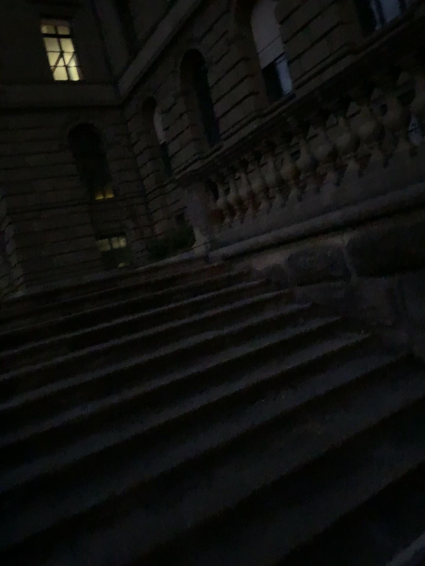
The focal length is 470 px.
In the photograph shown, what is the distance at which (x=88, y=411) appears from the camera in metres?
3.11

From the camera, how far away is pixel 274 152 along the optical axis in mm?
4973

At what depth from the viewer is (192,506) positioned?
2.36 m

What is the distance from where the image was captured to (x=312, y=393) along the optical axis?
10.8ft

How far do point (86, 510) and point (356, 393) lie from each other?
6.38 feet

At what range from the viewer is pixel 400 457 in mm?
2625

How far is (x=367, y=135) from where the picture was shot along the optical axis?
3.87 metres

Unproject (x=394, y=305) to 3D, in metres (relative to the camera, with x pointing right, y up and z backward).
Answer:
(1.46, -0.23, -3.75)

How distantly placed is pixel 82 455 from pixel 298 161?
3317mm

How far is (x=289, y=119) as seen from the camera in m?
4.49

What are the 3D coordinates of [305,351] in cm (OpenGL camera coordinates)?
(75, -60, -375)

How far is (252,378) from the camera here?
339 centimetres

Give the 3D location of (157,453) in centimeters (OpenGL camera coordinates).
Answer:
(-32, -104, -275)

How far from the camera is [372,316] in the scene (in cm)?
392

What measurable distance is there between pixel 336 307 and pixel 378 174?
120cm
